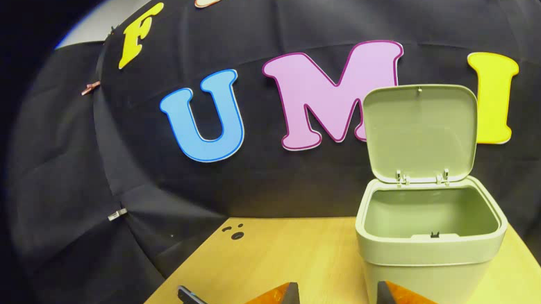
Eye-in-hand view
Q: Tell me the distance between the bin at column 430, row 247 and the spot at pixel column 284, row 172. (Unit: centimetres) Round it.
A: approx. 53 centimetres
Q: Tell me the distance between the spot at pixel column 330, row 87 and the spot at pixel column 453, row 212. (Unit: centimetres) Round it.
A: approx. 43 centimetres
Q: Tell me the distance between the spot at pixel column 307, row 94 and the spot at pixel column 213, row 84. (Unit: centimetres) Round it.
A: approx. 28 centimetres
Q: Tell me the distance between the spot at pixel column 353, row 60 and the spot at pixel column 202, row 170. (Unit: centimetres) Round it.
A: approx. 63 centimetres
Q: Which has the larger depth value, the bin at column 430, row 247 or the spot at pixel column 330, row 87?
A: the spot at pixel column 330, row 87
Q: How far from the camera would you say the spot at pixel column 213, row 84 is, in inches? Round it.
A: approx. 24 inches
